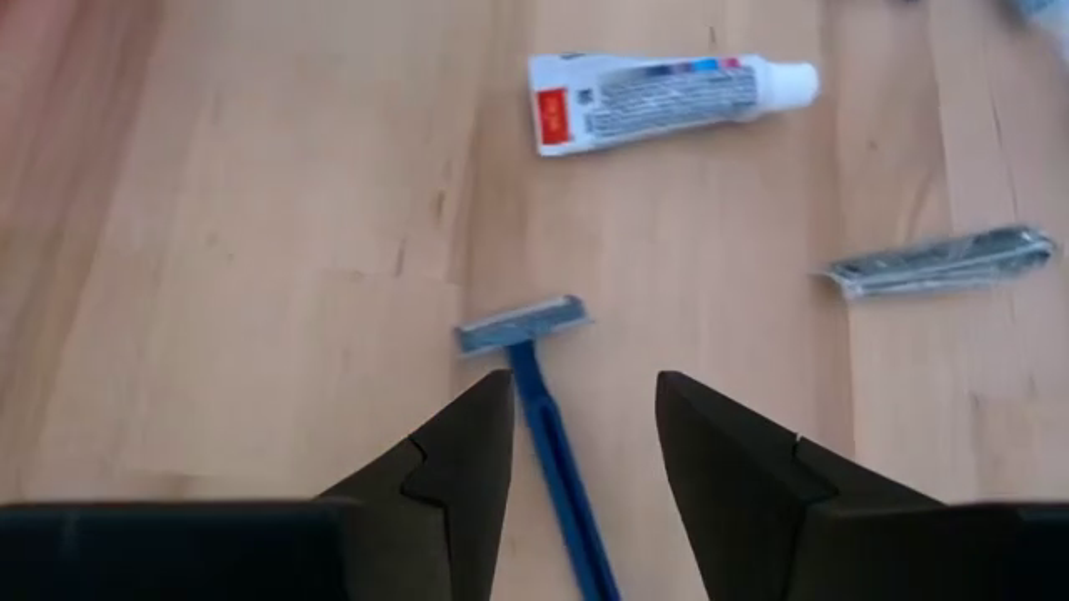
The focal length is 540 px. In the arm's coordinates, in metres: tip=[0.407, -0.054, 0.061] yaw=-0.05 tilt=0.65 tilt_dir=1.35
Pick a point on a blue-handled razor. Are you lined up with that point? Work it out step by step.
Blue-handled razor: pixel (533, 378)
Spot straight below the gripper: (548, 424)
Gap right in the picture ~ -0.005 m
Gap up in the picture ~ 0.015 m
Picture right, in the arm's axes = (cos(yaw), sin(yaw)) = (cos(-0.05), sin(-0.05)) = (0.999, -0.050)
Picture up, in the arm's axes = (-sin(yaw), cos(yaw)) = (0.050, 0.999)
Move = gap right * picture right + gap up * picture up = -0.005 * (0.999, -0.050) + 0.015 * (0.050, 0.999) = (-0.004, 0.015) m
New position = tip + move = (0.407, -0.054) + (-0.004, 0.015) = (0.403, -0.039) m
Distance to move = sqrt((-0.004)**2 + 0.015**2) = 0.016 m
Lined up (within 0.02 m)? 0.016 < 0.02, so yes
